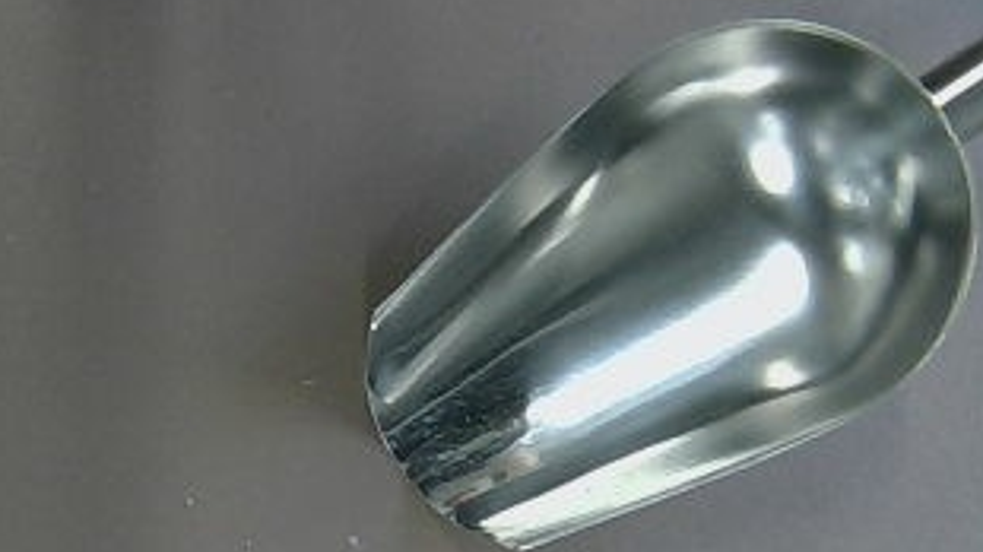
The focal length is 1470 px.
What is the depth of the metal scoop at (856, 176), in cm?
33.9
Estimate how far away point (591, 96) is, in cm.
38.1
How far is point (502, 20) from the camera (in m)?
0.38
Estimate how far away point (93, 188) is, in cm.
38.3
